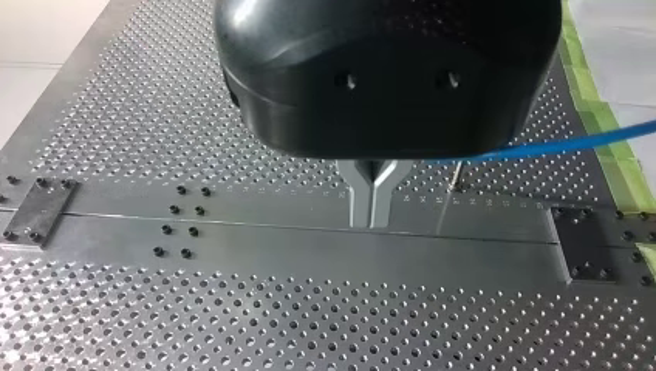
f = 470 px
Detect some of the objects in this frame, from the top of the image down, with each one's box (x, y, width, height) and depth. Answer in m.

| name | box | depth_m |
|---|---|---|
| green tape | [559, 0, 97, 275] | 0.605 |
| flat metal plate | [3, 178, 74, 69] | 0.539 |

